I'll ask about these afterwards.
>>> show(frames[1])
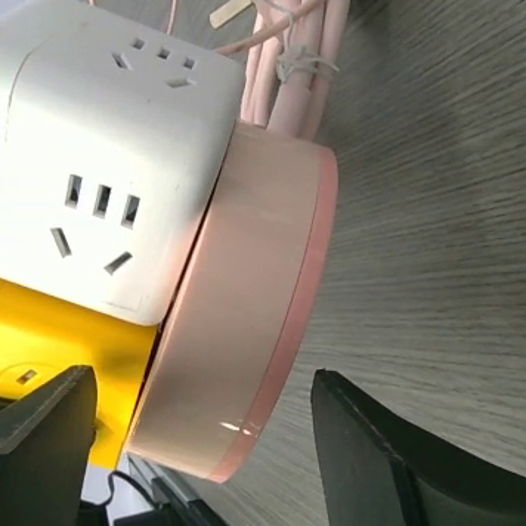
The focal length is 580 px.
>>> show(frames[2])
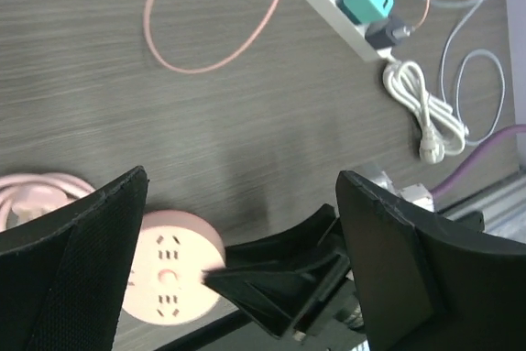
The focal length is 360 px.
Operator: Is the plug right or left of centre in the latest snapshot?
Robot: right
